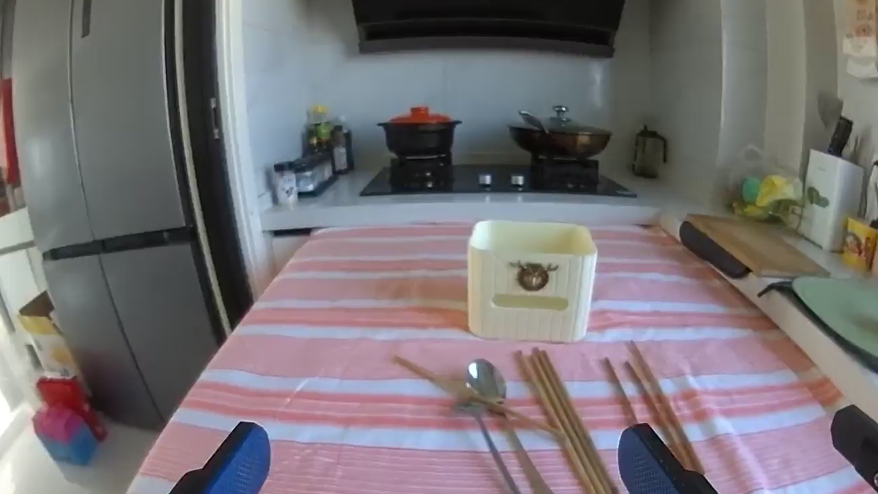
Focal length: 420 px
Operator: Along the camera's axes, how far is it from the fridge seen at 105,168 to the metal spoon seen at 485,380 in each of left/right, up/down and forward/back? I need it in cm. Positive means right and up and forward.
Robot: [100.0, -47.3, -38.3]
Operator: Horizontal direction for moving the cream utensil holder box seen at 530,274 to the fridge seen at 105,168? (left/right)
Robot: left
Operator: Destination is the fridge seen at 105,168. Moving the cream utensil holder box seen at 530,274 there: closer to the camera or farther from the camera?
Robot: farther
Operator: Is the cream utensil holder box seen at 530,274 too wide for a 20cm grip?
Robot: Nope.
